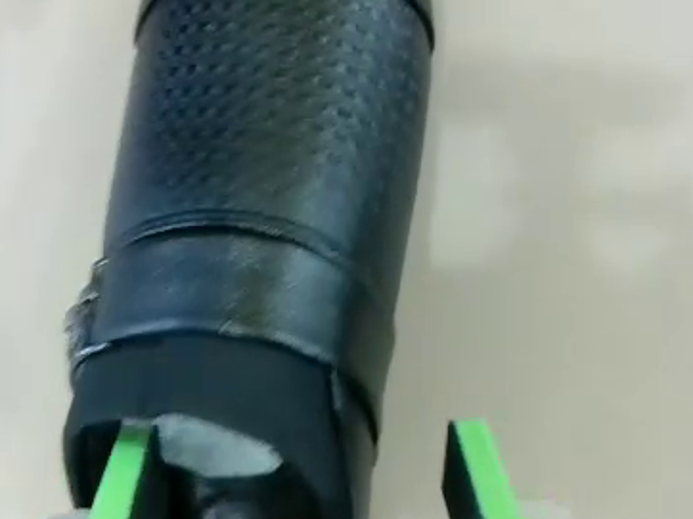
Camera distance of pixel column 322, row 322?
13.5 cm.

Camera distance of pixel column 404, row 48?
16.1 cm.

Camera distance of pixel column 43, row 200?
22.6 cm.

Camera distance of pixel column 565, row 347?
20.6 cm.

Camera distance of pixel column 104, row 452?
12.2 cm.

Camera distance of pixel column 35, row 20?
21.6 cm.

